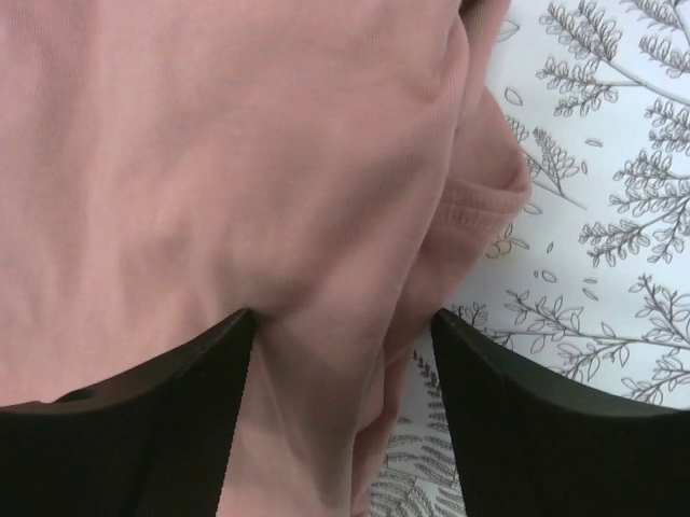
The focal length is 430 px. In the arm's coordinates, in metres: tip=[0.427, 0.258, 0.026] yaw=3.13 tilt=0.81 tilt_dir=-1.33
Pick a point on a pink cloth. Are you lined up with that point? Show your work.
Pink cloth: pixel (305, 162)
Where the gripper would land, going straight down: (341, 317)
Offset right in the picture ≈ -0.004 m
Offset up in the picture ≈ 0.051 m
Picture right, in the arm's axes = (cos(yaw), sin(yaw)) = (cos(3.13), sin(3.13)) = (-1.000, 0.012)
Picture up, in the arm's axes = (-sin(yaw), cos(yaw)) = (-0.012, -1.000)
Move = offset right * picture right + offset up * picture up = -0.004 * (-1.000, 0.012) + 0.051 * (-0.012, -1.000) = (0.003, -0.051) m
Goal = tip + move = (0.427, 0.258) + (0.003, -0.051) = (0.430, 0.207) m
Length of the move = sqrt(0.003^2 + (-0.051)^2) = 0.051 m
Lined up (within 0.02 m)? 0.051 >= 0.02, so no
